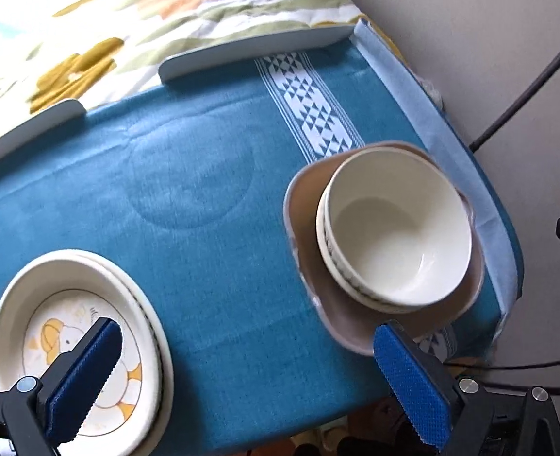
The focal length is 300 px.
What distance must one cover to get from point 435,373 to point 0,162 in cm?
49.5

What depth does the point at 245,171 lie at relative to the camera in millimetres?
287

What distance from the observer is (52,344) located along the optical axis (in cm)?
19.3

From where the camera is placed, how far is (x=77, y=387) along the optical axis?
0.066 m

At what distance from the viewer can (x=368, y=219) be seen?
233 millimetres

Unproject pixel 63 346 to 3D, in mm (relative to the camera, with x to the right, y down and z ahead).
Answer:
(-186, 103, 194)

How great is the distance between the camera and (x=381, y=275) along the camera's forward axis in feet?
0.718

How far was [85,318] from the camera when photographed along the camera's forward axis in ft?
0.675

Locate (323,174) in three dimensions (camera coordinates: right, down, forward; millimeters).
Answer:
(32, -39, 217)

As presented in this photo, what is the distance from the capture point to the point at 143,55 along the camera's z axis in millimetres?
558

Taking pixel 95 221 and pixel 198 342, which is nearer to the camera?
pixel 198 342

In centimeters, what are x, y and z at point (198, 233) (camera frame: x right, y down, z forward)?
(-7.3, 0.4, 26.2)

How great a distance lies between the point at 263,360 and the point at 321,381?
52 mm

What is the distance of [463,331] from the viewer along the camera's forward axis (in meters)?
0.244

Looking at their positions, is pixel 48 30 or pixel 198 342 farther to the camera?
pixel 48 30

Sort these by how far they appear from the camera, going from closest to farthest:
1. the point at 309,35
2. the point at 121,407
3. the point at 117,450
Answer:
the point at 117,450
the point at 121,407
the point at 309,35

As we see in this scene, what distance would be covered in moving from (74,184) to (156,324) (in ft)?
0.641

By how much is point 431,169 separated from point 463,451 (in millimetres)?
202

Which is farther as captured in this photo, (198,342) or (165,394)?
(198,342)

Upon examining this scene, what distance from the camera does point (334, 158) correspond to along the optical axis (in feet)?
0.720

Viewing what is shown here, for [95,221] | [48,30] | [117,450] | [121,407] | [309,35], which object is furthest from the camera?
[48,30]

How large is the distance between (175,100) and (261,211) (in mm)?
173

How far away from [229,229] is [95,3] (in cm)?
103.5
